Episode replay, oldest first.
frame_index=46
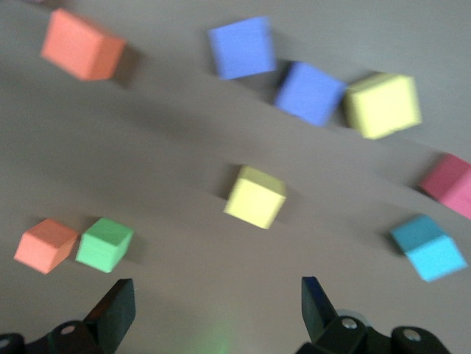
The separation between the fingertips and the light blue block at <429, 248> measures 14 inches.
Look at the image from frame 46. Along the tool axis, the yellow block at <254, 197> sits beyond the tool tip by 9 inches.
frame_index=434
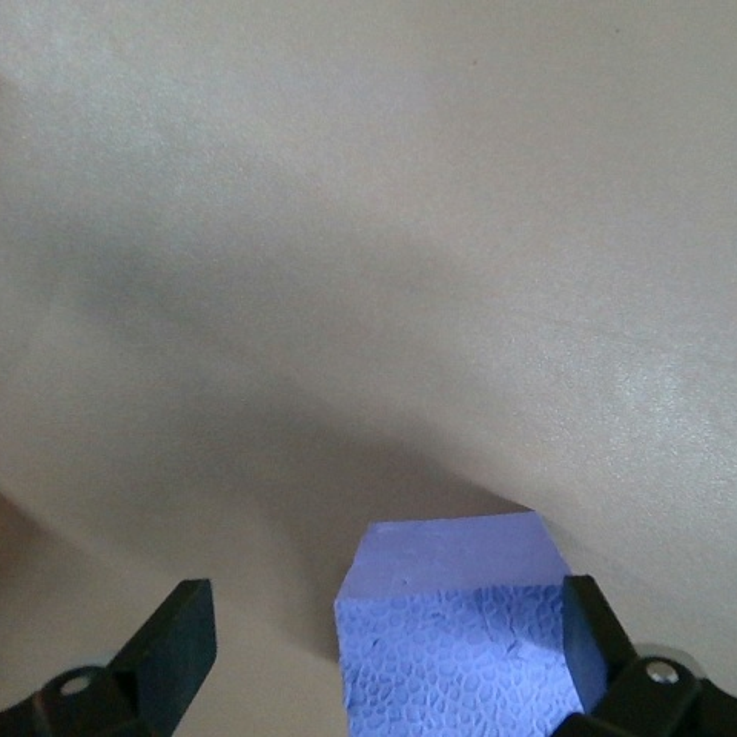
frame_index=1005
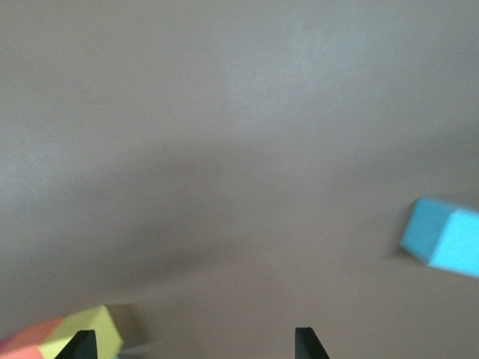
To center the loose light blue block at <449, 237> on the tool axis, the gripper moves 9 inches right and 1 inch up.
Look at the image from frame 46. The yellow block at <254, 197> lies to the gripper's right.
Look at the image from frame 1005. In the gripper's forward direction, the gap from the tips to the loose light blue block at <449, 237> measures 6 inches.
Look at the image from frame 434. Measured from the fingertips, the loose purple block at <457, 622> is 1 inch away.
